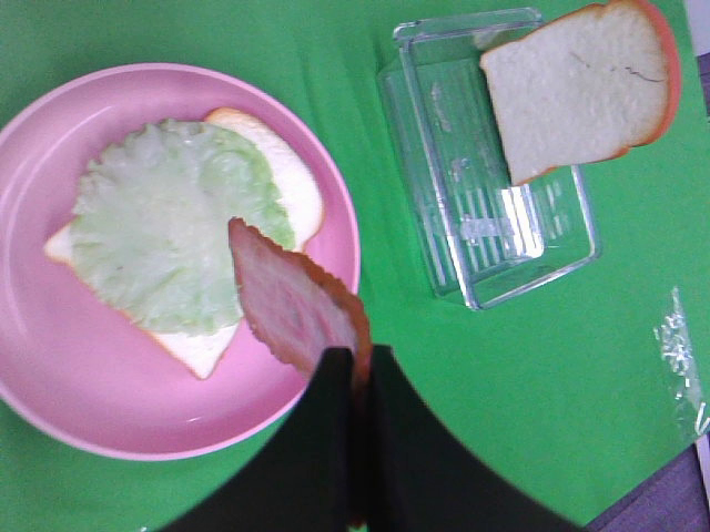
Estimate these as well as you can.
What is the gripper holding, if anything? It is holding a pinkish slice of meat that looks like bacon or ham.
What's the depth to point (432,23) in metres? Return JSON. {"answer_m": 0.36}
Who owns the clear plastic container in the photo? Can't tell from the photo
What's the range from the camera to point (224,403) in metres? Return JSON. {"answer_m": 0.32}
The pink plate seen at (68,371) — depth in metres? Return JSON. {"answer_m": 0.28}
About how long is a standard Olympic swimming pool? A standard Olympic swimming pool is 50 metres long.
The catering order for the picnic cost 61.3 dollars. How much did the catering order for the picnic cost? The catering order cost 61.3 dollars.
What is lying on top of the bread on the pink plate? A pale green lettuce leaf
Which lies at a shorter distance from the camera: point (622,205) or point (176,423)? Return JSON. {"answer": "point (176,423)"}
